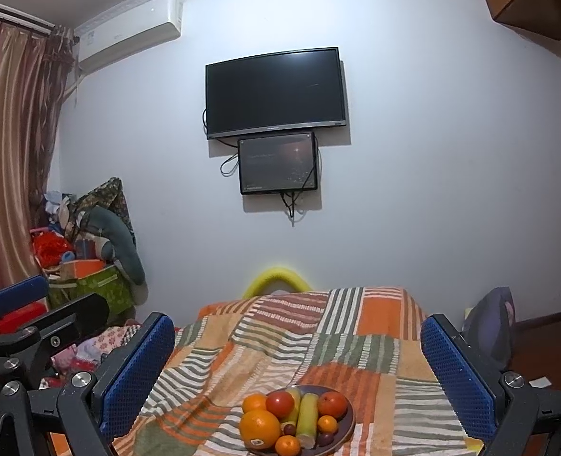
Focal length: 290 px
How much distance separates the camera from the spot at (128, 140) (m)? Number only.
Answer: 1.64
Tell me the distance from the viewpoint to the spot at (201, 452). Measure in m. Number only.
Answer: 0.36
In terms of depth, which comes first from the camera: the spot at (106, 270) or the spot at (190, 346)?
Answer: spot at (190, 346)
Quick one: the spot at (63, 85) nearer the lens than the spot at (484, 75)? (Y/N)
Answer: N
does the camera sit more than 1 metre from the spot at (162, 205)
(Y/N)
Answer: Y
How far apart are the spot at (190, 346) and the spot at (106, 270) in real space, point to point (m)? Number only.
Answer: 1.12
